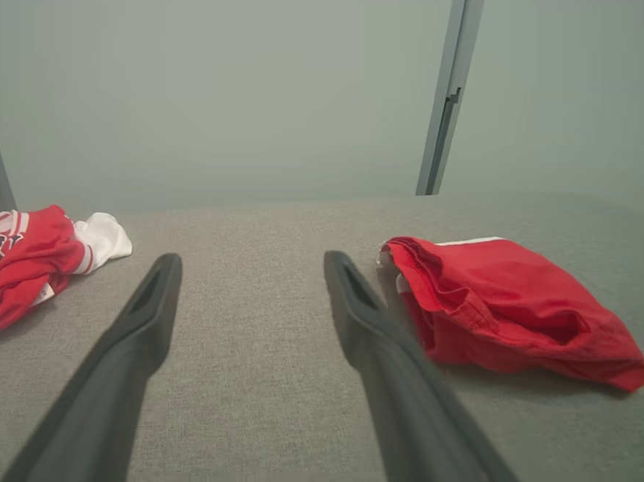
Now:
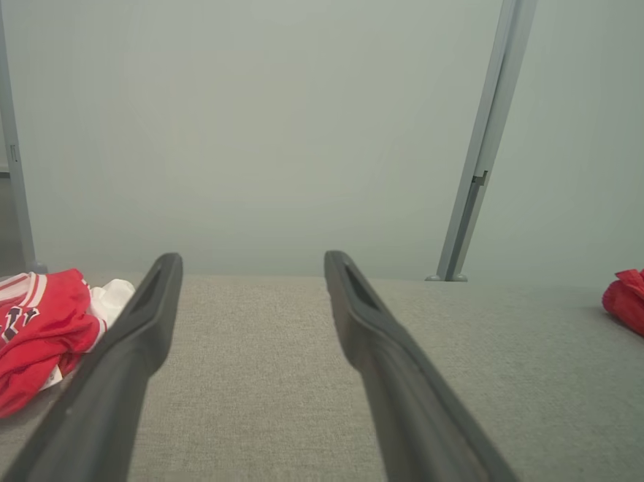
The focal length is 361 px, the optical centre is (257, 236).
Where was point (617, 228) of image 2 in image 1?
[590, 137]
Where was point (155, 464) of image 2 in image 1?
hidden
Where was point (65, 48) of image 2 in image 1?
out of view
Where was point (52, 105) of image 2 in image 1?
[12, 53]
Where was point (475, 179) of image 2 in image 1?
[449, 98]
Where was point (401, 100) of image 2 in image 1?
[370, 17]
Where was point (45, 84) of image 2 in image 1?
[1, 32]
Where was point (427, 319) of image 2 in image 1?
[398, 223]
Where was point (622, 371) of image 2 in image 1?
[579, 251]
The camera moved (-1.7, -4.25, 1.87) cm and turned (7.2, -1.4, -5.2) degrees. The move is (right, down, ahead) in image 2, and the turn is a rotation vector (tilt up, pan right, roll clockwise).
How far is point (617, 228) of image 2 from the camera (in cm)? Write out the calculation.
In image 1: (590, 137)
Lens distortion: too large to triangulate
Depth ≈ 85.5 cm
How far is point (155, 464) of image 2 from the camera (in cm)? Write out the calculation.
In image 1: hidden, so can't triangulate
Depth ≈ 23.9 cm
